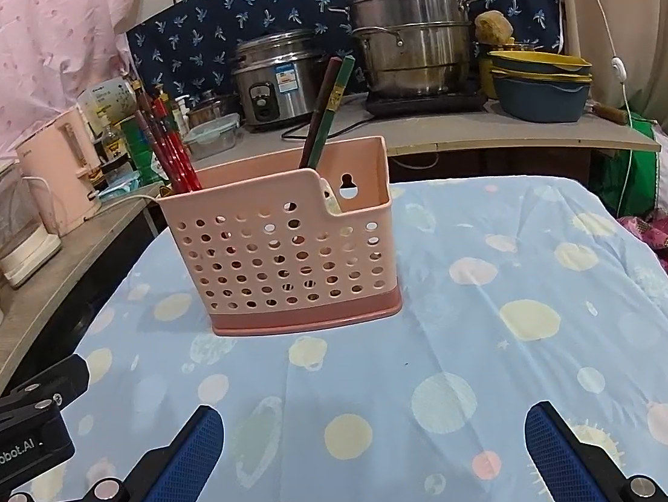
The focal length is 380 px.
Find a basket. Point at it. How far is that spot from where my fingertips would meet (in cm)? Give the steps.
Where the fingertips would meet: pixel (378, 408), depth ≈ 12.9 cm
Basket: pixel (273, 265), depth ≈ 29.2 cm
Forward = object depth - fingertip depth = 29.2 - 12.9 = 16.3 cm
Right of the fingertips ≈ -8.2 cm
Down from the fingertips ≈ -6.8 cm
Total distance = sqrt(forward^2 + right^2 + down^2) = sqrt(16.3^2 + (-8.2)^2 + (-6.8)^2) = 19.5 cm
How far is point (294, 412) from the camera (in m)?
0.27
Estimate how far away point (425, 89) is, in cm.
74.6
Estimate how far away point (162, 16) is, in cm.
83.0
